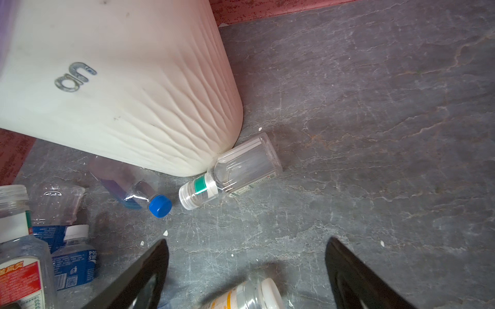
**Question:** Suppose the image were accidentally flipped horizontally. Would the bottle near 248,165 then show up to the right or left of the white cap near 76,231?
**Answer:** left

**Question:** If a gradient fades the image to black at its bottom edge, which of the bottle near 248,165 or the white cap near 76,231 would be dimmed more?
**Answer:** the white cap

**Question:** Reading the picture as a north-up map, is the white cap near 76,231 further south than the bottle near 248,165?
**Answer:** yes

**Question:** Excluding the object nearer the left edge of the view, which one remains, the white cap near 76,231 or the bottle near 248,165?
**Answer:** the bottle

